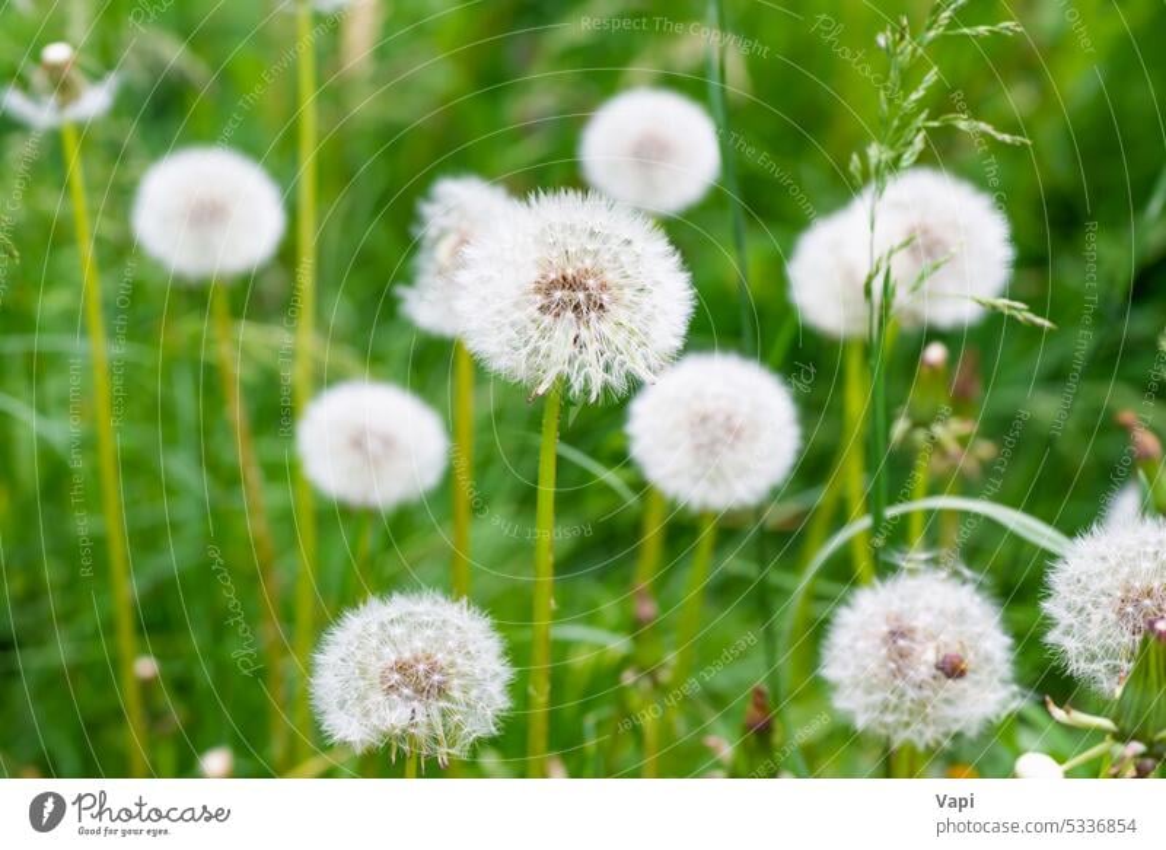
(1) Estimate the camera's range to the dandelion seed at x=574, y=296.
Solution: 14.8in
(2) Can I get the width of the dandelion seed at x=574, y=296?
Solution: 1.8in
